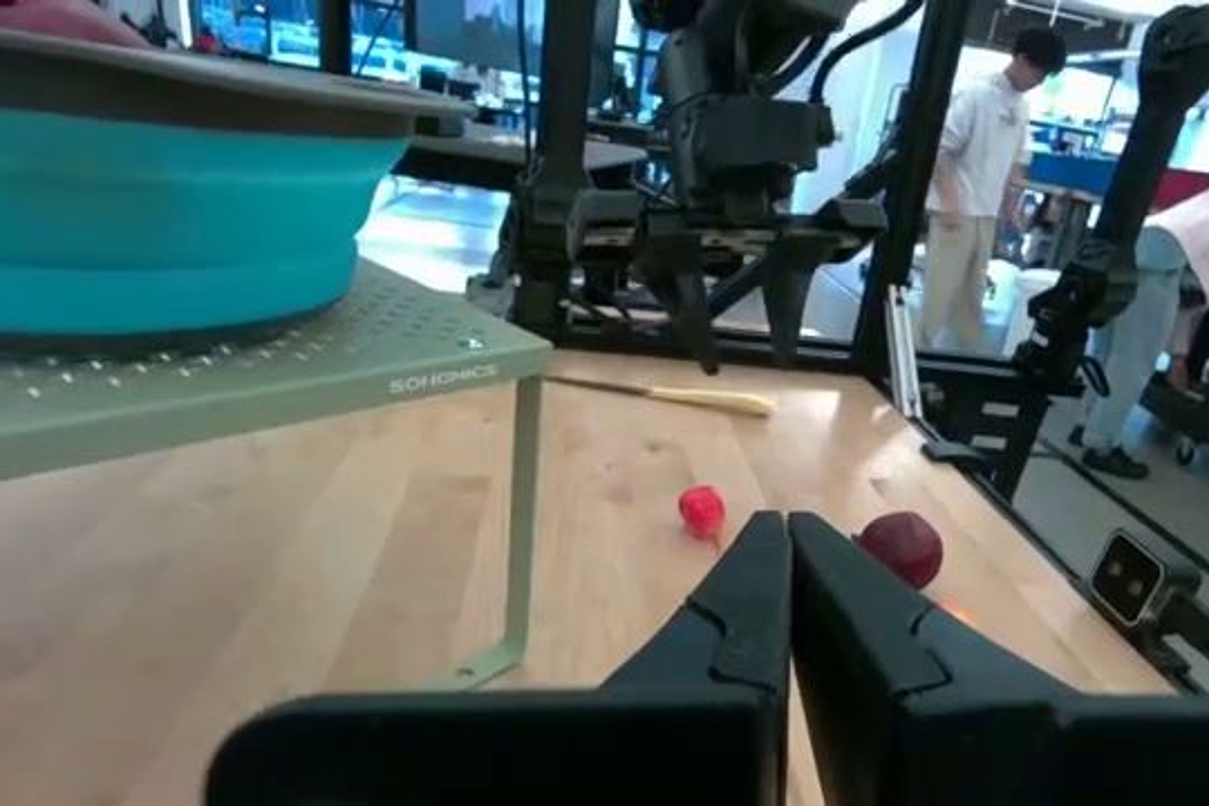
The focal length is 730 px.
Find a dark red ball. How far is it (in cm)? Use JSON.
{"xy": [898, 538], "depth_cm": 41.6}
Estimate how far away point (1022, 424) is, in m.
0.875
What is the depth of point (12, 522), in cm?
36.3
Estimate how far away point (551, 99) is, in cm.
66.8
